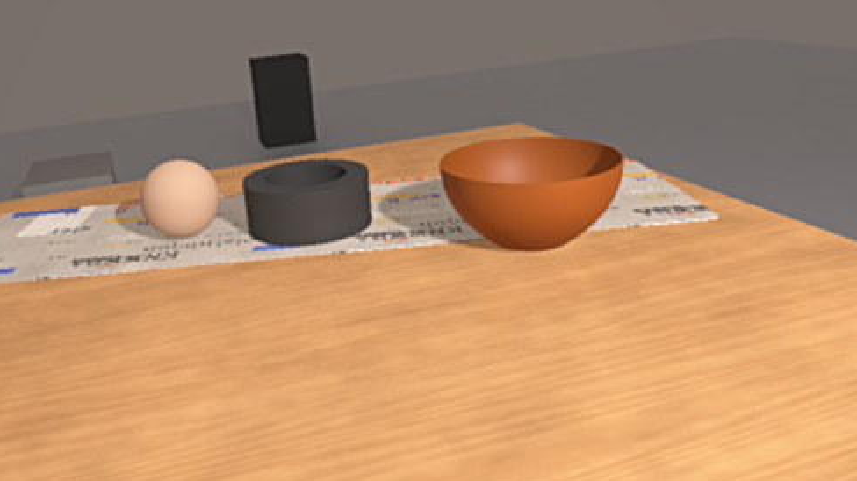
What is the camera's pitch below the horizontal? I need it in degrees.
21

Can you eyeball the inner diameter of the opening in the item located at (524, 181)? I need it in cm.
14.2

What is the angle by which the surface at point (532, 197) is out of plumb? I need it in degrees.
7

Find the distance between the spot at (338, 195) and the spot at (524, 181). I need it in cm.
16.9

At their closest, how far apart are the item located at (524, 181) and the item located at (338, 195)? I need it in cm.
7.4

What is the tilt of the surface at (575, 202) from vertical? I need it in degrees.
14

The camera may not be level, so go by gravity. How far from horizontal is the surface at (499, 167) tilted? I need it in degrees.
70

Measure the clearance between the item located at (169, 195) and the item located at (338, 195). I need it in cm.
2.3

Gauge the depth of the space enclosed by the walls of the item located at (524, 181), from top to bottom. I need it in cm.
6.1

